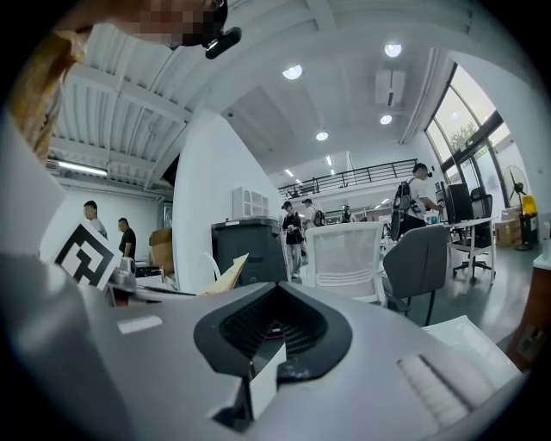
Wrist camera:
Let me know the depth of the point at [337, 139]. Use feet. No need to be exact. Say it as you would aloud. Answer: sixteen feet
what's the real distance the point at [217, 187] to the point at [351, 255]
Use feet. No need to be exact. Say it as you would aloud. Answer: seven feet
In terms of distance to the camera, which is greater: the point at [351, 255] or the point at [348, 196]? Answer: the point at [348, 196]
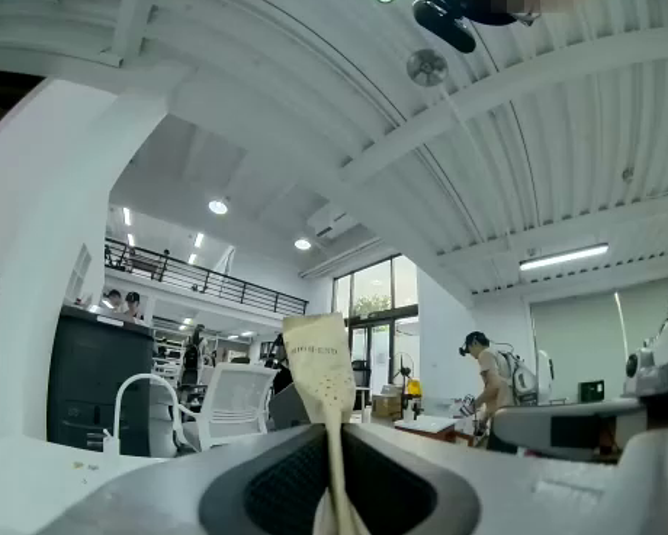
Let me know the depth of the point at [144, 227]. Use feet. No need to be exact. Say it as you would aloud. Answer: sixteen feet
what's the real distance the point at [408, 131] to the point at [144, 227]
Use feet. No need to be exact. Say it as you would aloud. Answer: twenty-two feet
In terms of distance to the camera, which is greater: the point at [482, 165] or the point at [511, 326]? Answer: the point at [511, 326]
